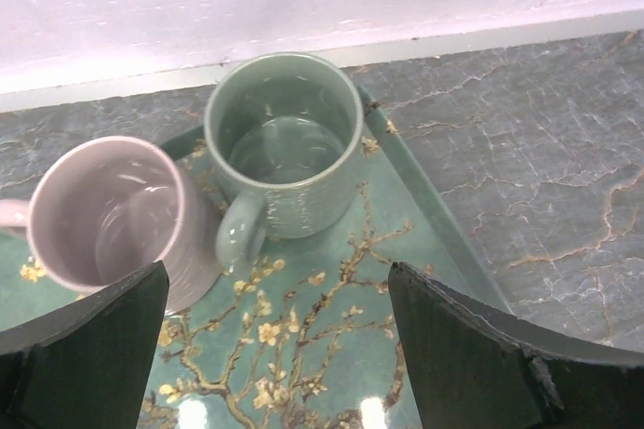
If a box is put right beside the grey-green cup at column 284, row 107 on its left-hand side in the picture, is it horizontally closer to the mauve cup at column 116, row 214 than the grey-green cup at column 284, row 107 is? Yes.
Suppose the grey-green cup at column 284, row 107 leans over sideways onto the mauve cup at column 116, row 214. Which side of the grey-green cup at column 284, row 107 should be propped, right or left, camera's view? Left.
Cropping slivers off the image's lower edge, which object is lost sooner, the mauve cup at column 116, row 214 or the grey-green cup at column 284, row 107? The mauve cup.
